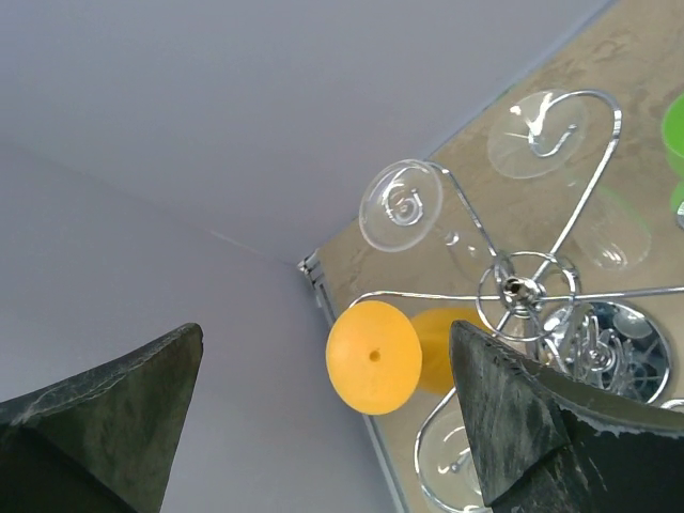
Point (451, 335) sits 14.5 cm from the camera.
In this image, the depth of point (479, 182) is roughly 65.8 cm.
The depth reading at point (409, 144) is 72.0 cm.
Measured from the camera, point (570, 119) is 24.4 cm away.
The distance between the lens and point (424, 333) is 33.5 cm.
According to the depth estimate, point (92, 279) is 47.6 cm from the camera.
